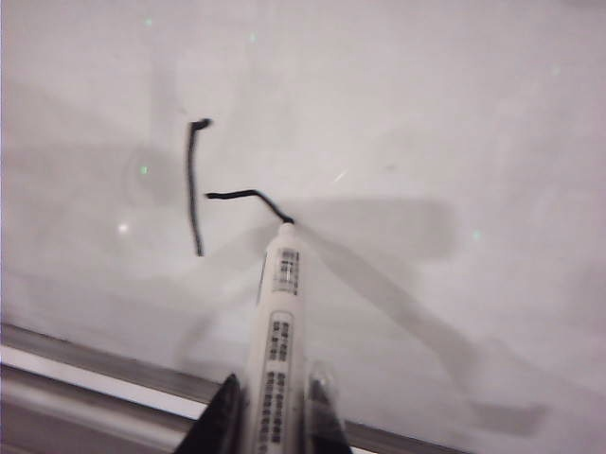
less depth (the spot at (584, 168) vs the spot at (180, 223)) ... The spot at (584, 168)
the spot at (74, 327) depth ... 25 centimeters
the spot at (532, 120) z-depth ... 14 centimeters
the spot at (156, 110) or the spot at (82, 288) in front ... The spot at (156, 110)
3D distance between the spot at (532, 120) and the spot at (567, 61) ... 2 centimeters
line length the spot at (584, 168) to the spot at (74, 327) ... 26 centimeters
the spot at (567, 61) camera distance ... 13 centimeters
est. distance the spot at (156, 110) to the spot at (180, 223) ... 5 centimeters
